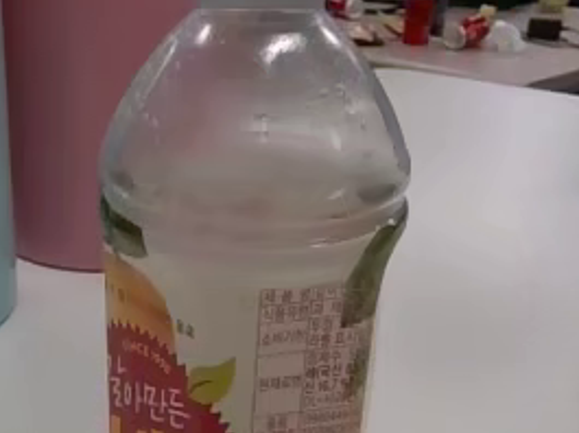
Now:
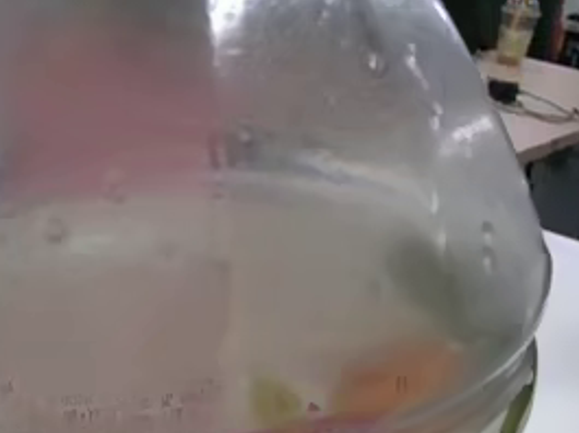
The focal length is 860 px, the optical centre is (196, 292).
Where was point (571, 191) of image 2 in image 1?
out of view
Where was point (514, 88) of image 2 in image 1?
[558, 25]
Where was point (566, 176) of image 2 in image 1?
out of view
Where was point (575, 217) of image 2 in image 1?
out of view
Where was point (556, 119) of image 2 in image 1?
out of view
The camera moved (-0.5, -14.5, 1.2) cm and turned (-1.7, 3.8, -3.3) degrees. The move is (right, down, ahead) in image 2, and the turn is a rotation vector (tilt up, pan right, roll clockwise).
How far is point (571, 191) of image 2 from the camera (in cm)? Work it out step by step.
In image 1: out of view, so can't triangulate
Depth by eye ≈ 384.0 cm
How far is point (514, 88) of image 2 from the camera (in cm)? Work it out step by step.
In image 1: (558, 25)
Lens distortion: small
With the camera's turn undone = (558, 25) rotated by (1.7, -3.8, 3.3) degrees = (511, 23)
Disparity in y = 23 − 88 = -65 px
Pixels from centre = 23 − 292 = -269 px
Depth = (focal length × move down − pixels from centre × move ahead) ÷ disparity = (860 × (-14.5) − (-269) × 1.2) ÷ (-65) = (-12470 − (-322.8)) ÷ (-65) = -12147.2 ÷ (-65) = 186.9 cm
